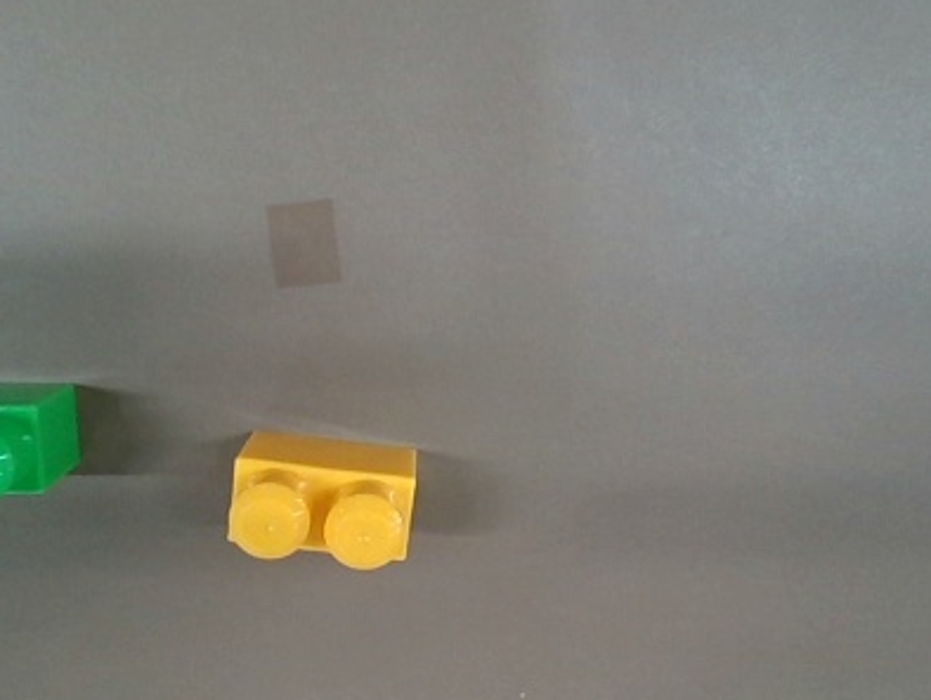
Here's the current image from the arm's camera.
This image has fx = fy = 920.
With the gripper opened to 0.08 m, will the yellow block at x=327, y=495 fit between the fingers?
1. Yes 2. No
1
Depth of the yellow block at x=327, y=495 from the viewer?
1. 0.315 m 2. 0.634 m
1
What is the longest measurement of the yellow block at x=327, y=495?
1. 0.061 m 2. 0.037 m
1
